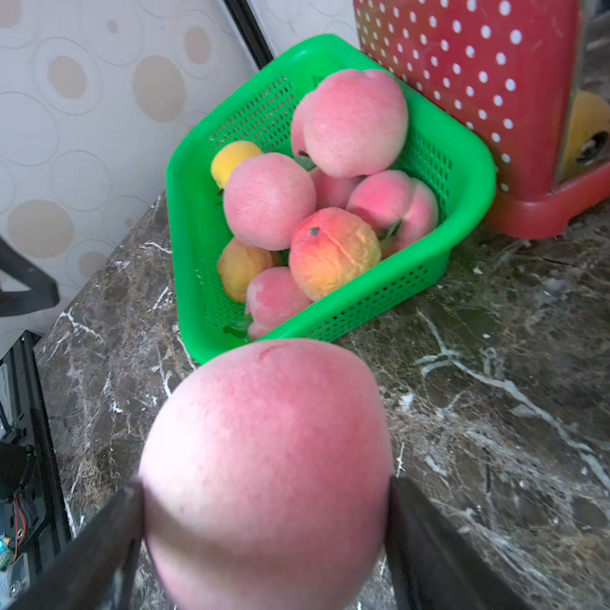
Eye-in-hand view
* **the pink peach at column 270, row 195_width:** 7.0 cm
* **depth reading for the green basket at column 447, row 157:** 25.8 cm
